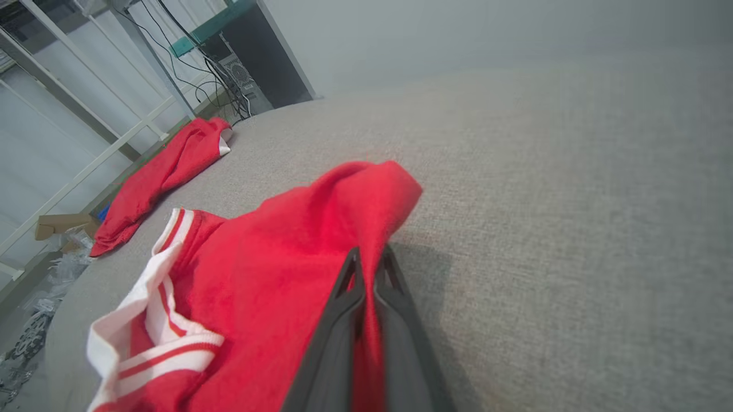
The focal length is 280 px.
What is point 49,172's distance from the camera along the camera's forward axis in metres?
1.38

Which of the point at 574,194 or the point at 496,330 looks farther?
the point at 574,194

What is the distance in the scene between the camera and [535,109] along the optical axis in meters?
0.18

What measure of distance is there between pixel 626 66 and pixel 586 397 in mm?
217

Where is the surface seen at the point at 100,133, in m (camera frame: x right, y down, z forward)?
(-1.451, -0.519, 1.488)

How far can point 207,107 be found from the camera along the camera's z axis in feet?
5.72

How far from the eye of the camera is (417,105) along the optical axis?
0.26 meters

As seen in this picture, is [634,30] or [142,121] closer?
[634,30]

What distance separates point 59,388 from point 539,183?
43.0 cm

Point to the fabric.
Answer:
[274,274]

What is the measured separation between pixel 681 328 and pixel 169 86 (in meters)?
1.56

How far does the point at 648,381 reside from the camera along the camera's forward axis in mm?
83

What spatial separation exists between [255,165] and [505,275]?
0.933 ft

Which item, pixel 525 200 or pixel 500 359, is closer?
pixel 500 359

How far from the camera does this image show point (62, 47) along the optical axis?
1.28m

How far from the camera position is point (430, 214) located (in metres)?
0.16

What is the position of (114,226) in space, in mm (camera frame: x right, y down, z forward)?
(-333, -2, 365)

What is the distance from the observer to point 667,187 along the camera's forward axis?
11.7 cm
